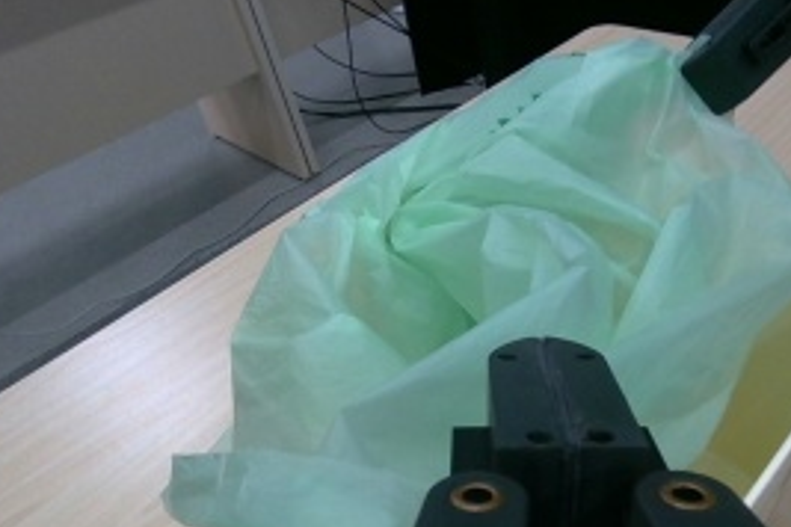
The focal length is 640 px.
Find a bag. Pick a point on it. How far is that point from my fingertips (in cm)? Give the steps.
Where the fingertips would meet: pixel (541, 390), depth ~ 11.4 cm
Bag: pixel (514, 244), depth ~ 18.4 cm
Ahead = object depth - fingertip depth = 18.4 - 11.4 = 7.0 cm
Right of the fingertips ~ -0.2 cm
Down from the fingertips ~ -3.7 cm
Total distance = sqrt(ahead**2 + right**2 + down**2) = sqrt(7.0**2 + (-0.2)**2 + (-3.7)**2) = 7.9 cm
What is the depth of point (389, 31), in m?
2.382
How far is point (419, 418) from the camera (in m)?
0.155
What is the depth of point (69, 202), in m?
1.960
